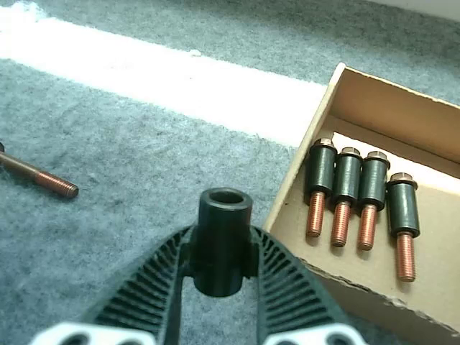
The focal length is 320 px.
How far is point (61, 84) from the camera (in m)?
0.275
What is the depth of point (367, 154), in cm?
24.1
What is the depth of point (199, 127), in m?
0.262
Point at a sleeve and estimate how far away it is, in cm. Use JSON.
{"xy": [224, 211], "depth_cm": 11.1}
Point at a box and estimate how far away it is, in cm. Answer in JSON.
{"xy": [381, 100], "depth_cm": 24.9}
